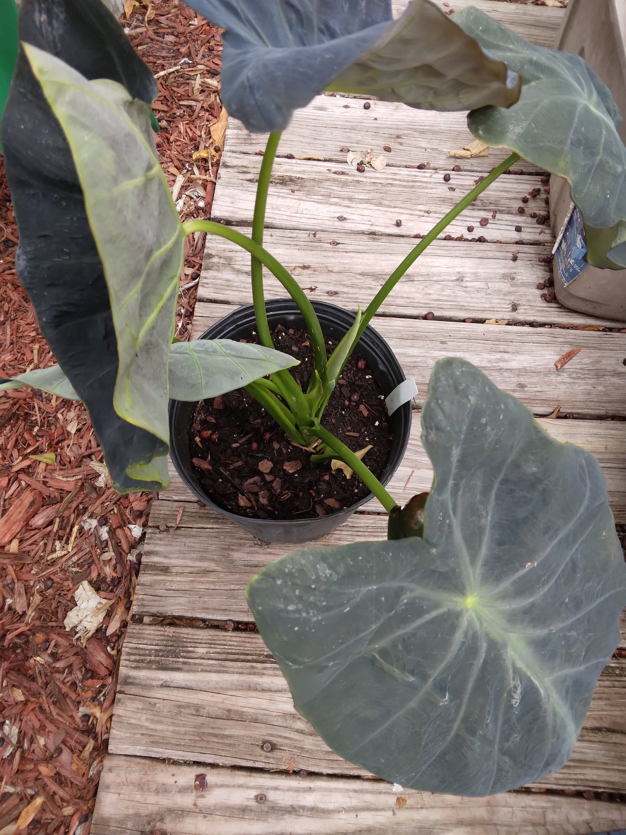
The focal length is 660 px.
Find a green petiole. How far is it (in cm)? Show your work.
Position in the image: (431, 239)
Edge pixels: (359, 334), (512, 154)
Apparent size = √((512 − 359)² + (334 − 154)²) = 236 px
Actual size ≈ 20.6 cm
Distance from the camera = focal length × actual size ÷ apparent size = 660 × 20.6 ÷ 236 = 57.6 cm
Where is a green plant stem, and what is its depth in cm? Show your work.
Position in the image: (258, 275)
Edge pixels: (268, 138), (296, 413)
Apparent size = √((296 − 268)² + (413 − 138)²) = 276 px
Actual size ≈ 22.7 cm
Distance from the camera = focal length × actual size ÷ apparent size = 660 × 22.7 ÷ 276 = 54.3 cm
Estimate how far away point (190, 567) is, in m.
0.815
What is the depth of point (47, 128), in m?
0.422
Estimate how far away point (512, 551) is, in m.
0.499
